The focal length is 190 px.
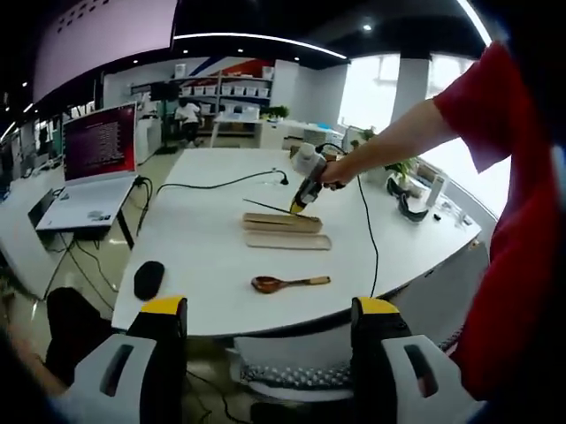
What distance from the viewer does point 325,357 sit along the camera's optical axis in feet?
0.822

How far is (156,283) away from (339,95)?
558.0 cm

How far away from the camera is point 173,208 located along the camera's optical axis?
55.9 centimetres

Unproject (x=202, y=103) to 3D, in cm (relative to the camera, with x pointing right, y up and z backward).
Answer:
(-225.0, 333.3, -460.2)

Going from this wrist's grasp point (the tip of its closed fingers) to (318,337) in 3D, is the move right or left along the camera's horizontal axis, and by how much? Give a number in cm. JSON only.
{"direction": "right", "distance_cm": 8.0}

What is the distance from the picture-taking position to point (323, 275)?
42.2cm

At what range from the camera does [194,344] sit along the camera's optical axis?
26.2 centimetres

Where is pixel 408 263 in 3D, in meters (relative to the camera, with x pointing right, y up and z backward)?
(0.418, -0.158, -0.480)

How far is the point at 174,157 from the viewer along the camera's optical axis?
3175mm

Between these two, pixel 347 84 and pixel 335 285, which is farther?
pixel 347 84

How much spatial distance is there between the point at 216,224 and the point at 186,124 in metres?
4.321

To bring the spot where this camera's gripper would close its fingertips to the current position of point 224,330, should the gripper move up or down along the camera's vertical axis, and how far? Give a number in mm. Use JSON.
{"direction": "down", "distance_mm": 157}

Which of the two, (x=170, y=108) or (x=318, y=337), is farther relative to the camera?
(x=170, y=108)

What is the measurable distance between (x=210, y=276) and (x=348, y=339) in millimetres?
317

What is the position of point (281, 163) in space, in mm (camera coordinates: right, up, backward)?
(22, 292, -1055)

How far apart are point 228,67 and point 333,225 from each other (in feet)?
20.247

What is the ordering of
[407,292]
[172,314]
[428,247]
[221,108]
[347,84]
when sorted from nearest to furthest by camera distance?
[172,314] → [407,292] → [428,247] → [347,84] → [221,108]

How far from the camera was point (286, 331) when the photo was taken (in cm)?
30.3

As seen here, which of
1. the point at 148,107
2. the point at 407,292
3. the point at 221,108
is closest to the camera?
the point at 407,292

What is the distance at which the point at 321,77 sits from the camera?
16.065 ft

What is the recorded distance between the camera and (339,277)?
0.420 m

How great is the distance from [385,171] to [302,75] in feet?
18.990

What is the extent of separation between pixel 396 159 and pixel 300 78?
630.9 cm

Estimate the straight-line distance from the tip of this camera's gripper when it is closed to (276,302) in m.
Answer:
0.256

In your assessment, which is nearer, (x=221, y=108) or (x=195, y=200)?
(x=195, y=200)

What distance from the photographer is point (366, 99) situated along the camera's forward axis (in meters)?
3.365

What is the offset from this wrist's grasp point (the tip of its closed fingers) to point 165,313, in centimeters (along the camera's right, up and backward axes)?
(-5.9, -0.3, 4.6)
